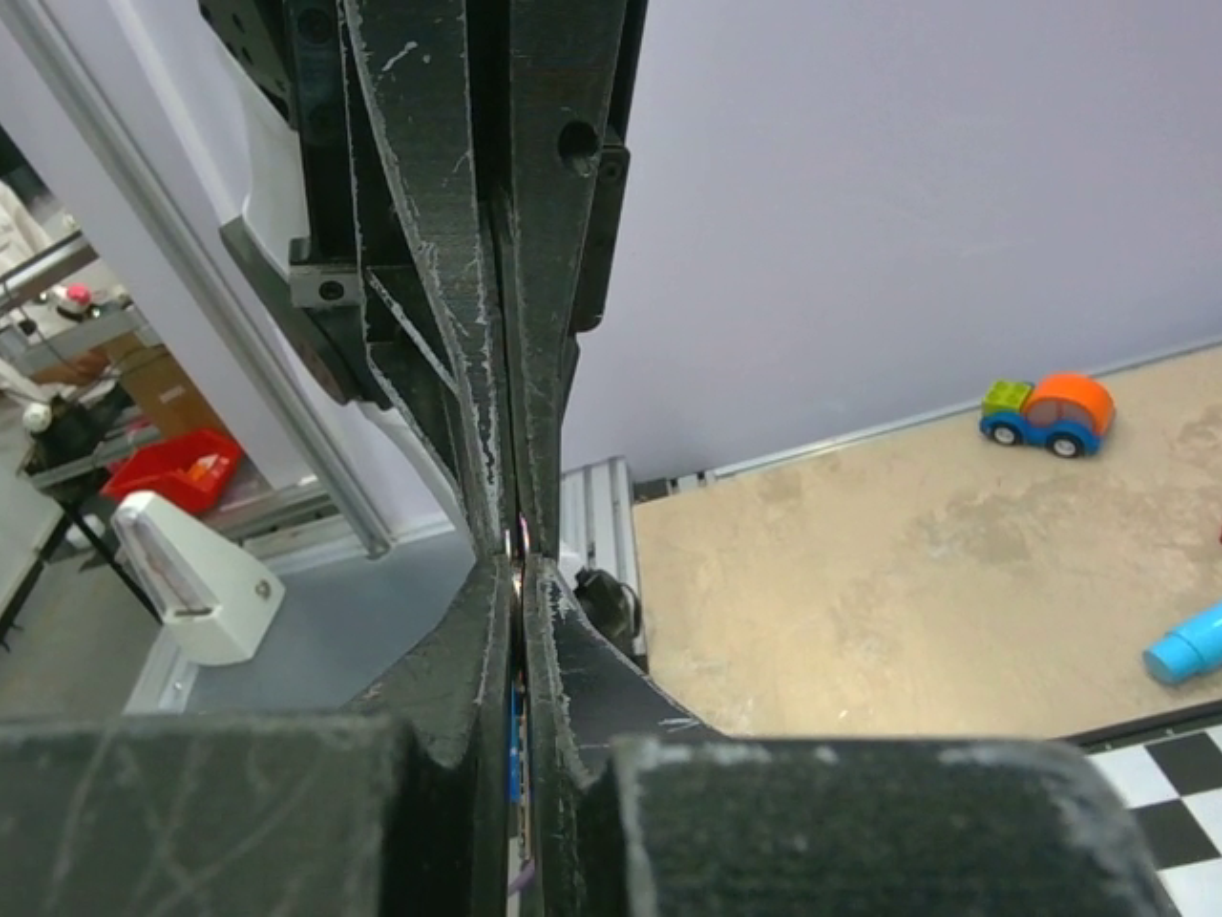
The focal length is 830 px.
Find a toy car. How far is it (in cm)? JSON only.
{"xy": [1054, 415], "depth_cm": 70.0}
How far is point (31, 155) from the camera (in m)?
0.854
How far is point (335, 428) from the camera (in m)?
0.885
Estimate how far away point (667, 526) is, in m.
0.833
